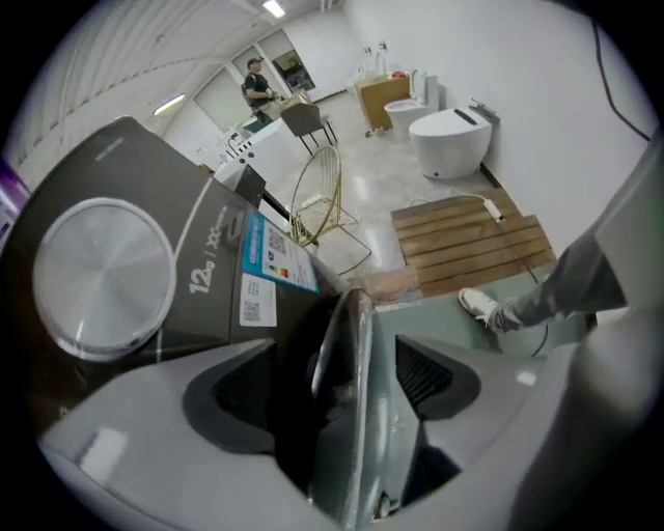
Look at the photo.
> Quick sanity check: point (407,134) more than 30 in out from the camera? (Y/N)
Y.
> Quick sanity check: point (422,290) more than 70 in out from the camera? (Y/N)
N.
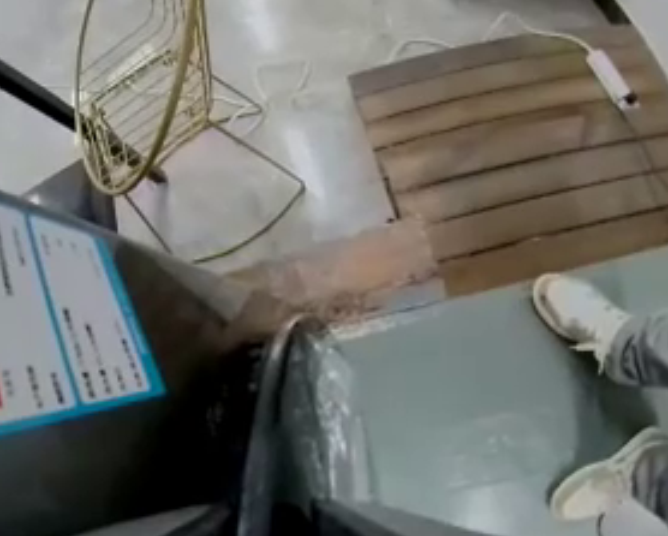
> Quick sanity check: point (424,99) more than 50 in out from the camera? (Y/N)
N.
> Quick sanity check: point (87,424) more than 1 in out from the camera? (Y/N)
Y.
